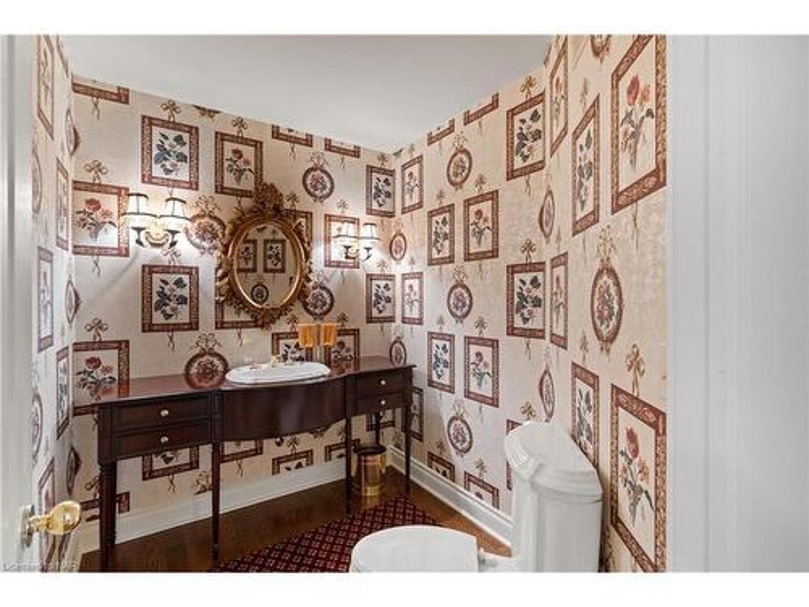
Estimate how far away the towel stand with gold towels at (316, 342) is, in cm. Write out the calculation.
Endpoints: (297, 340), (337, 340)
Physical span ~ 25.7 cm
Span in pixels = 337 - 297 = 40 px
Focal length ~ 370 px
Depth = focal length * physical span / span in pixels = 370 * 25.7 / 40 = 237.7 cm
